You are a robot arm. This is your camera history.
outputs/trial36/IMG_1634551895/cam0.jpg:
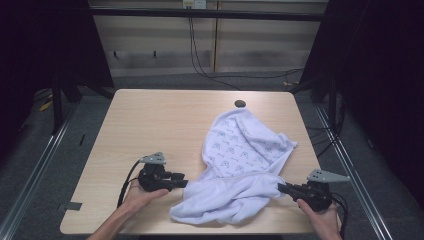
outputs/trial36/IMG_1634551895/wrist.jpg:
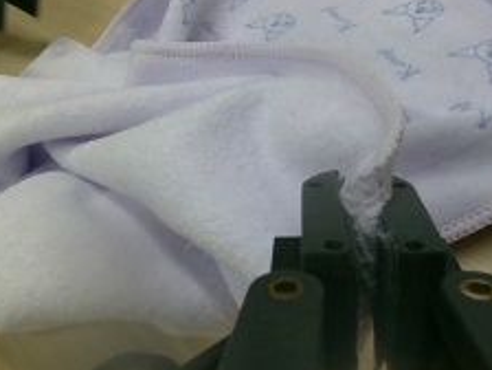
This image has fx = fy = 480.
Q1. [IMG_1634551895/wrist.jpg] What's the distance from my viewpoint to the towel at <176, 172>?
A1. About 16.0 centimeters from the camera.

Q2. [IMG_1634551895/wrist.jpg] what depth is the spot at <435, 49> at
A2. Close to 21.7 centimeters.

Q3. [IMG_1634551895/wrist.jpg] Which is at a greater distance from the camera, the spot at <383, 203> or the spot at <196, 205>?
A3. The spot at <196, 205> is further.

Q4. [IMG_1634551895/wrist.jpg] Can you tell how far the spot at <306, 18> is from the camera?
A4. It's about 26.5 centimeters away.

